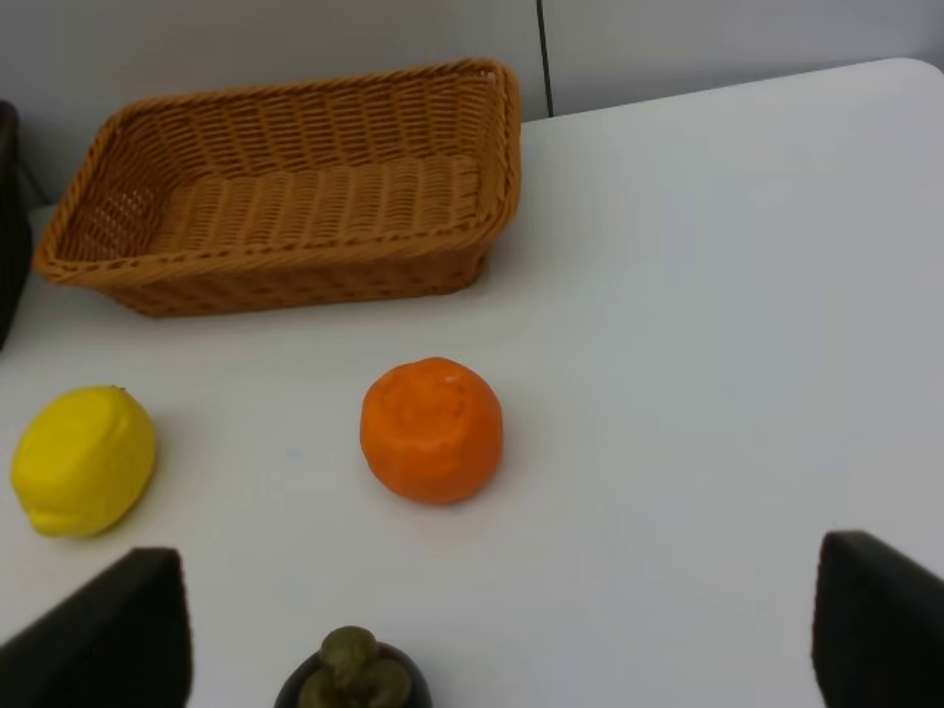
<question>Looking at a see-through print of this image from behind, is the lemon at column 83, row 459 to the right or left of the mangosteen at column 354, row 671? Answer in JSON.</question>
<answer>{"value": "right"}</answer>
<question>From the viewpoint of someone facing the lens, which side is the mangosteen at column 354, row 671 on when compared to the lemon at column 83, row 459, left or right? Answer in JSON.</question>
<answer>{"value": "left"}</answer>
